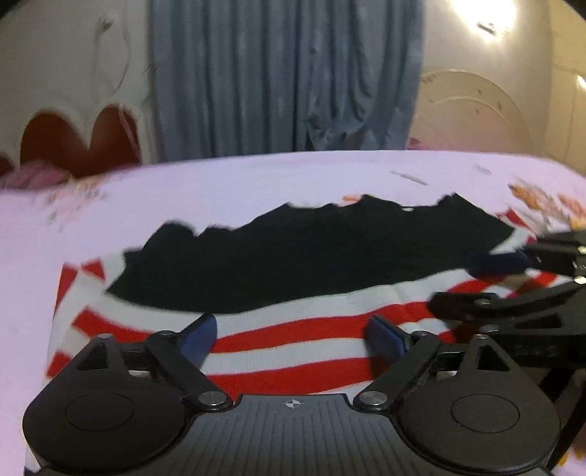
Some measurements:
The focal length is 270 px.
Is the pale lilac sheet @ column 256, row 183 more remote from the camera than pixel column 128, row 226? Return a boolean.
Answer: True
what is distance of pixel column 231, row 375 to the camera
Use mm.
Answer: 130 millimeters
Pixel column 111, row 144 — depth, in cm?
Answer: 122.0 centimeters
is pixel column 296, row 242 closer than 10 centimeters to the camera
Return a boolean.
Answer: False
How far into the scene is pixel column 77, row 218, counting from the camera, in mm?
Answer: 281 millimeters
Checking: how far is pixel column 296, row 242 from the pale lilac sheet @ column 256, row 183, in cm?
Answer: 15.3 centimeters
